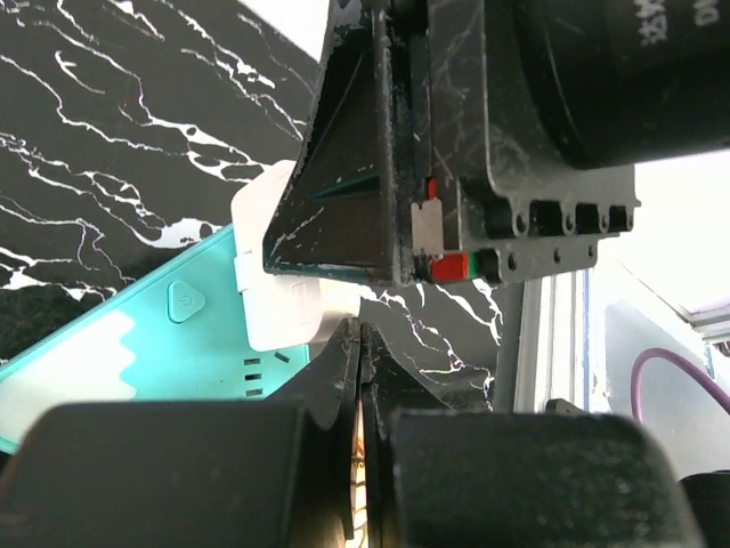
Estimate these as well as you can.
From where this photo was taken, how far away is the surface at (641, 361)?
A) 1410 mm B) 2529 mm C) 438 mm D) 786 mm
C
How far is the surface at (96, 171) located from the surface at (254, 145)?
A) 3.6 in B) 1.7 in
A
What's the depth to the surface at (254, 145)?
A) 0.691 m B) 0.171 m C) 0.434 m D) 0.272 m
D
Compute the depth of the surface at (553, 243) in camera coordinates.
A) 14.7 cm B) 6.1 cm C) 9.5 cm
C
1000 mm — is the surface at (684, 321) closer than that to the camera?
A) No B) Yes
B
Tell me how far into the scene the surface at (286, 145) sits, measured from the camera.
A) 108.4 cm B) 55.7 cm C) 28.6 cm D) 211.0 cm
C
